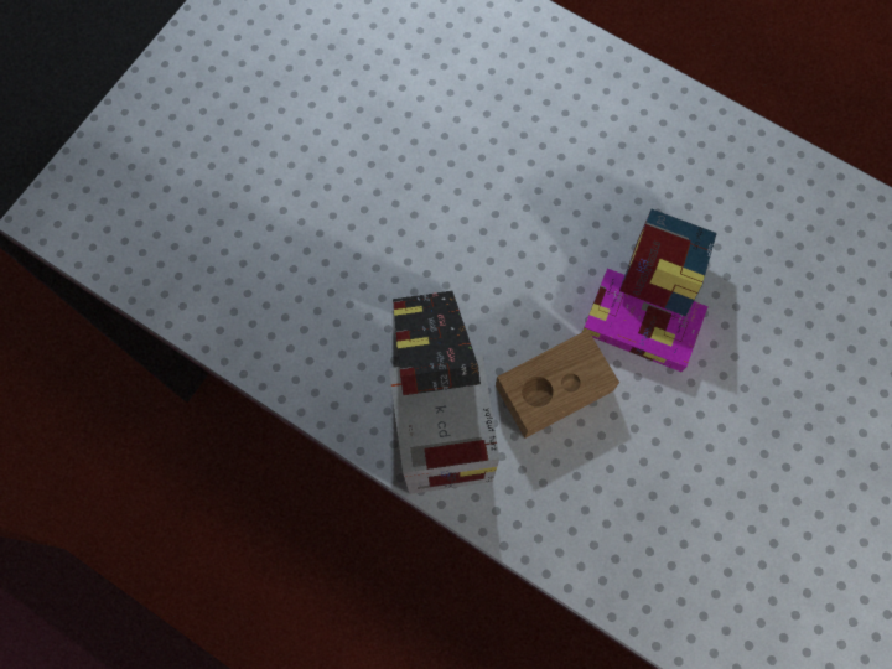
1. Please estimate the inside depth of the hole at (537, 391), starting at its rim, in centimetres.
~0.9 cm.
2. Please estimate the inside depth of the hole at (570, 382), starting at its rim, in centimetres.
~0.4 cm.
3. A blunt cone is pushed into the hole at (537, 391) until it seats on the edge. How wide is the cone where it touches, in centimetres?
~3.0 cm.
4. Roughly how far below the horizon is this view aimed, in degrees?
~73 degrees.
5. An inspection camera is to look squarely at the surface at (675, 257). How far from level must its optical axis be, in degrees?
~66 degrees.
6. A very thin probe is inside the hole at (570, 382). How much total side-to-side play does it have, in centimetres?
~1.8 cm.
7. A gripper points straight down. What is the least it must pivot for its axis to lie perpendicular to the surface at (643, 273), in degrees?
~66 degrees.
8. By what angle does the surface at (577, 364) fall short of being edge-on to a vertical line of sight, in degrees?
~90 degrees.
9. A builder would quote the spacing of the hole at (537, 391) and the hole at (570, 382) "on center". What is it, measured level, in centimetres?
~3.3 cm.
